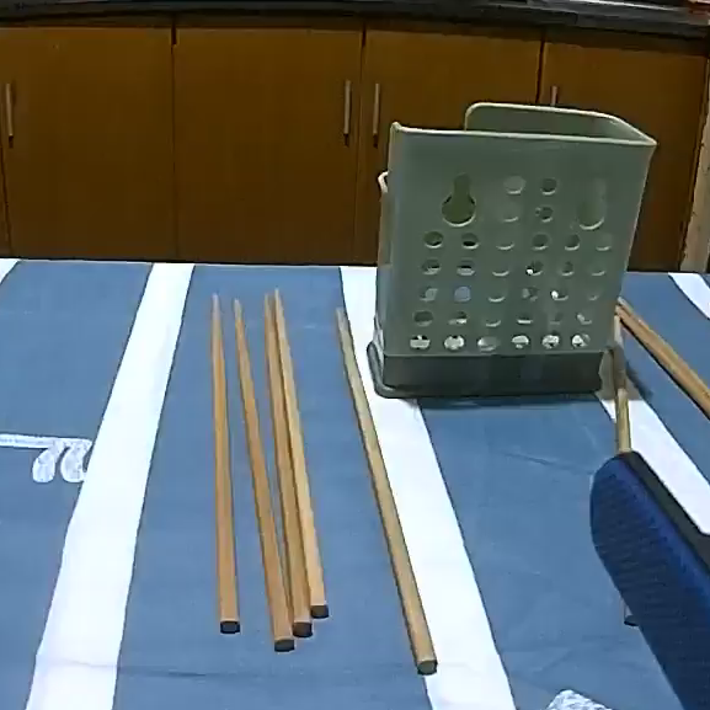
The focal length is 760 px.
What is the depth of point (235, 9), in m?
1.458
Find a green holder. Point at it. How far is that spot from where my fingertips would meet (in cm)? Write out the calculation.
Where the fingertips would meet: pixel (280, 453), depth ≈ 13.1 cm
Green holder: pixel (501, 271), depth ≈ 37.1 cm
Ahead = object depth - fingertip depth = 37.1 - 13.1 = 24.0 cm
Right of the fingertips ≈ 11.1 cm
Down from the fingertips ≈ -2.7 cm
Straight-line distance = √(ahead² + right² + down²) = √(24.0² + 11.1² + (-2.7)²) = 26.6 cm
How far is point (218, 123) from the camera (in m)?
1.548
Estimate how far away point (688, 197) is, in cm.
160.4
